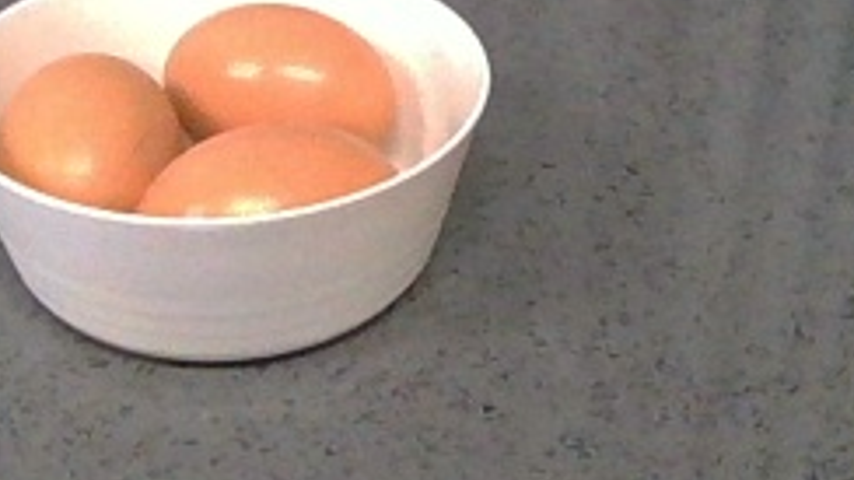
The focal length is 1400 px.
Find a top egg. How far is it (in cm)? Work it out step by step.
Pixel: (264, 61)
Edge pixels: (165, 68), (389, 77)
Size in pixels = sqrt((389 - 165)^2 + (77 - 68)^2) = 224 px
Physical size ≈ 5.3 cm
Depth = focal length * physical size / size in pixels = 1400 * 5.3 / 224 = 33.1 cm
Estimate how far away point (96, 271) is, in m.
0.271
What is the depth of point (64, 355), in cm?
29.3
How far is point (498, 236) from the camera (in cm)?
33.1
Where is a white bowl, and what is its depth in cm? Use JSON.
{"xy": [187, 289], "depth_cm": 26.9}
